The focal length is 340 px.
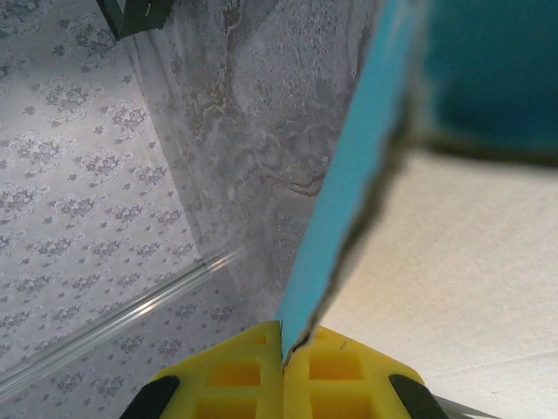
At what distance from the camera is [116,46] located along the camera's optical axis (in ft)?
1.48

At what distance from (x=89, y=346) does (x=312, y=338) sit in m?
0.82

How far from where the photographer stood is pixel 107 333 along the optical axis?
745 millimetres

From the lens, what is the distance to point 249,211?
1.150 ft

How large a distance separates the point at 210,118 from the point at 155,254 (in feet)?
1.64

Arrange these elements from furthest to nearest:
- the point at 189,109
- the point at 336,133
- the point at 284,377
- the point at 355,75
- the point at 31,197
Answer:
the point at 31,197, the point at 189,109, the point at 336,133, the point at 355,75, the point at 284,377

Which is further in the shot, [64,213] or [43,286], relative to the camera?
[43,286]

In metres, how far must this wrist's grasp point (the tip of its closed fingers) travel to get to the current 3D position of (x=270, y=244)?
0.25

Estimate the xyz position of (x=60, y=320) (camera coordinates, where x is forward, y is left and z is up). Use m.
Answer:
(0.682, 0.445, -0.224)

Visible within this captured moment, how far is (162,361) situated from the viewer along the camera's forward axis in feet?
2.33

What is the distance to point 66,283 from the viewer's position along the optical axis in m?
0.64

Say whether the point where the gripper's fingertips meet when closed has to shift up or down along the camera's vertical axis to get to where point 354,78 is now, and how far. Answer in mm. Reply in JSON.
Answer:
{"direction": "up", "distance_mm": 92}

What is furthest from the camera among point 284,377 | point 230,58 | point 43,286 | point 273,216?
point 43,286

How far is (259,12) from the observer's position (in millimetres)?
179

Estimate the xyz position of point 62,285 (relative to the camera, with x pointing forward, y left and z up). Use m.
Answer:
(0.634, 0.409, -0.143)

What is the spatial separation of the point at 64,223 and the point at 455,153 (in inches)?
24.20

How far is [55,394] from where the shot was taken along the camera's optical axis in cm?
67.3

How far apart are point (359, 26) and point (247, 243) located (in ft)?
1.03

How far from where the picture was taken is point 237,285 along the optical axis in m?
0.60

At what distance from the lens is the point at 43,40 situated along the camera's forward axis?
40.2cm

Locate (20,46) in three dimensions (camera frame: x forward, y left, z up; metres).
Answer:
(0.394, 0.303, 0.191)

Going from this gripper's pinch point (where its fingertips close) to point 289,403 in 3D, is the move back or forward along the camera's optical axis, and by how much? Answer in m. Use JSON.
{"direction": "back", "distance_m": 0.037}

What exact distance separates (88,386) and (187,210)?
1.341ft

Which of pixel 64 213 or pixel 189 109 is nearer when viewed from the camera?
pixel 189 109

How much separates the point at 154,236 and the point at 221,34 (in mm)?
552

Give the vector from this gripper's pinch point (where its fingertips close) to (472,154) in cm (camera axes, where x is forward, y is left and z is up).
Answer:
(1.4, -6.0, 5.3)

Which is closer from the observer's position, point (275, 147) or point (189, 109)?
point (275, 147)
